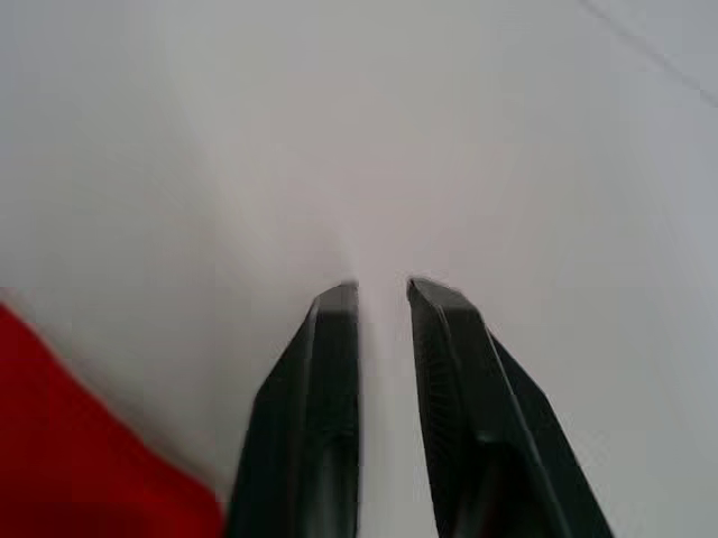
How far away does the spot at pixel (214, 277) sit from the point where this was shot (cm)? Number only.
11.7
How far away does the spot at pixel (460, 390) sit from the point where this was shot (cm)? Number only.
6.1
How far away does the spot at pixel (45, 427) sit from the point where this was shot (cm)? Number only.
9.4
How far away does the spot at pixel (239, 305) sit from the point where this was shot (cm)? Number only.
11.6
How far away does the spot at pixel (431, 460) sit from the point where this was shot (cm)? Number only.
7.1
